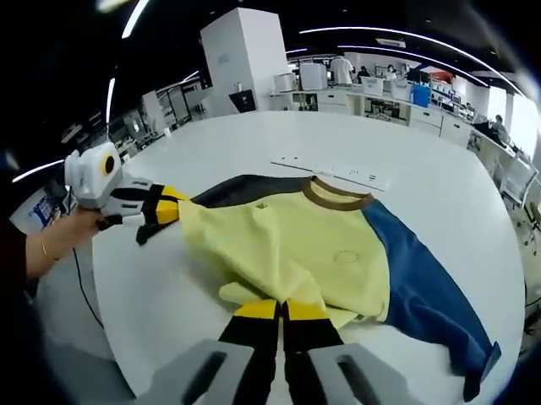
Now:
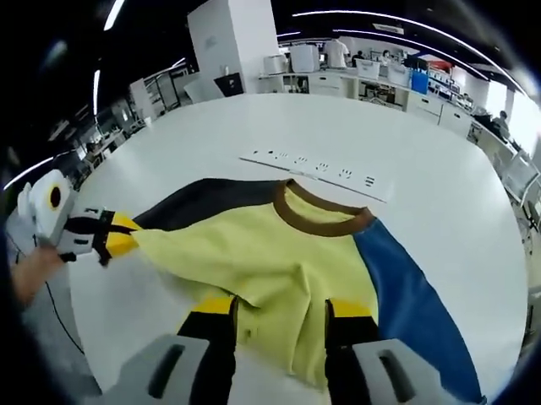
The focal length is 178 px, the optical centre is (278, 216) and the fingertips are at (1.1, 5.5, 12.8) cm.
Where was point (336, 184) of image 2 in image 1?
[347, 179]
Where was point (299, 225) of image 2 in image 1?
[323, 204]
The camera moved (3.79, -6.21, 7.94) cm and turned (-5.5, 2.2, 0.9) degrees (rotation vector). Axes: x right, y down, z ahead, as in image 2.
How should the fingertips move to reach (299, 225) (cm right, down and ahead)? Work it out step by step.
In image 1: (323, 204)
Lens distortion: small
Without the rotation = (323, 204) rotated by (5.5, -2.2, -0.9) degrees = (316, 186)
Parallax in y = 186 - 225 = -39 px
Pixels from centre = 186 - 216 = -30 px
Depth = (focal length * move down - pixels from centre * move ahead) / parallax = (178 * (-6.21) - (-30) * 7.94) / (-39) = (-1105.38 - (-238.2)) / (-39) = -867.18 / (-39) = 22.2 cm
Right of the camera = (x - centre x) * depth / focal length = (299 - 278) * 22.2 / 178 = 2.6 cm
Down from the camera = (y - centre y) * depth / focal length = (225 - 216) * 22.2 / 178 = 1.1 cm
From the fingertips = (right, down, depth) - fingertips = (2.6, 1.1, 22.2) - (1.1, 5.5, 12.8) = (1.5, -4.4, 9.4) cm
If I closed now, would that point be between the fingertips? no
